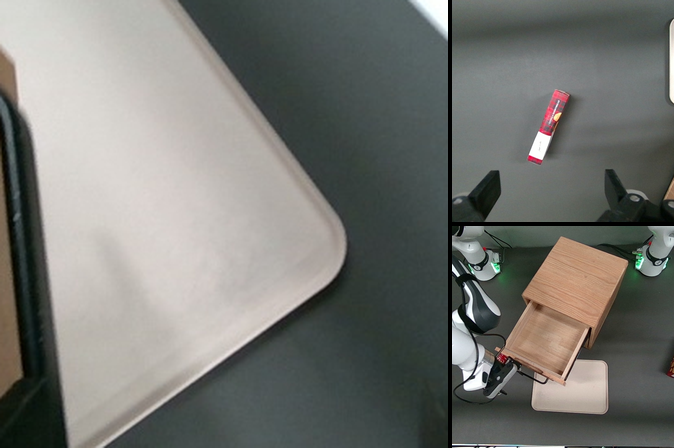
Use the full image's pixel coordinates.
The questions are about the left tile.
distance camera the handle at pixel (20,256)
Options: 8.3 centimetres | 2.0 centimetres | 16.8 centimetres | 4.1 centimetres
16.8 centimetres
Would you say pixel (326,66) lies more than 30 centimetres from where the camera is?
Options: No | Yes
Yes
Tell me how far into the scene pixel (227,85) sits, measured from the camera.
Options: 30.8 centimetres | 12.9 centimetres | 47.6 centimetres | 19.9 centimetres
47.6 centimetres
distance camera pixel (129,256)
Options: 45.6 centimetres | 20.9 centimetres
45.6 centimetres
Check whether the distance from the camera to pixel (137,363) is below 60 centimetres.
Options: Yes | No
Yes
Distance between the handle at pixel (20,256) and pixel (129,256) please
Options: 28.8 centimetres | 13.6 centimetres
28.8 centimetres
